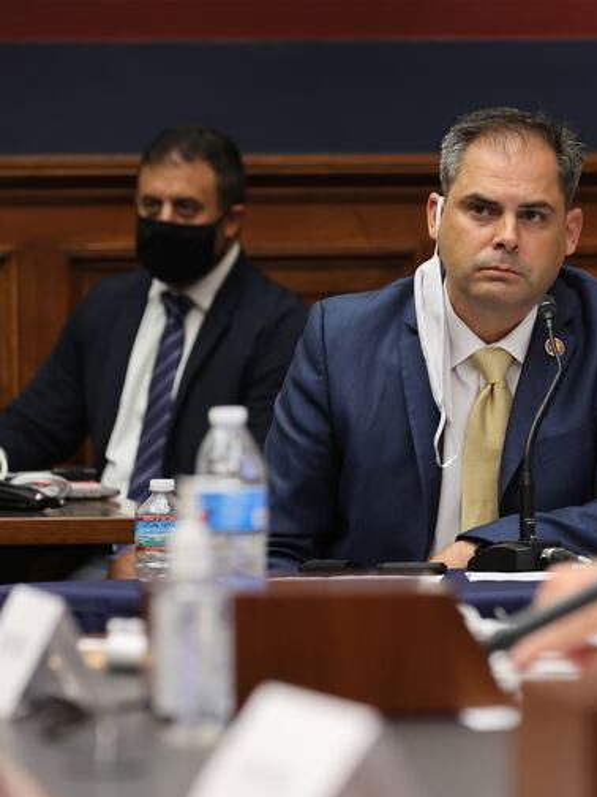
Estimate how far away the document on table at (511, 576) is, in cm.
550.0
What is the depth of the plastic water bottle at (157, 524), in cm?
594.4
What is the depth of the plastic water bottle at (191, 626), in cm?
397.2
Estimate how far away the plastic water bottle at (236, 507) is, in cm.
515.3
